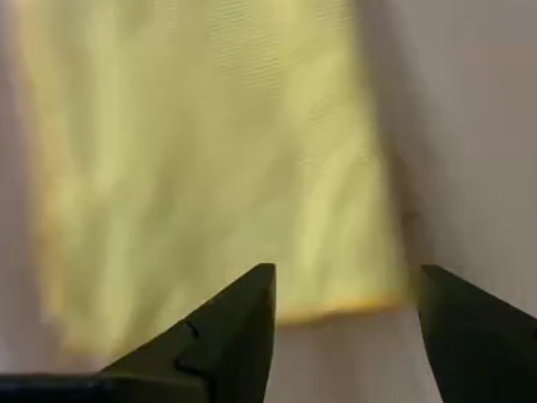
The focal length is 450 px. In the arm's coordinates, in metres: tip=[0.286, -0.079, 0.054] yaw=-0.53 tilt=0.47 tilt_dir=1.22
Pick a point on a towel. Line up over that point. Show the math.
Towel: pixel (199, 136)
Spot straight below the gripper: (355, 277)
Offset right in the picture ≈ -0.064 m
Offset up in the picture ≈ 0.058 m
Picture right, in the arm's axes = (cos(yaw), sin(yaw)) = (cos(-0.53), sin(-0.53)) = (0.863, -0.506)
Picture up, in the arm's axes = (-sin(yaw), cos(yaw)) = (0.506, 0.863)
Move = offset right × picture right + offset up × picture up = -0.064 × (0.863, -0.506) + 0.058 × (0.506, 0.863) = (-0.026, 0.082) m
New position = tip + move = (0.286, -0.079) + (-0.026, 0.082) = (0.260, 0.003) m
Distance to move = √((-0.026)² + 0.082²) = 0.086 m
Lined up already (within 0.02 m)? 0.086 ≥ 0.02, so no
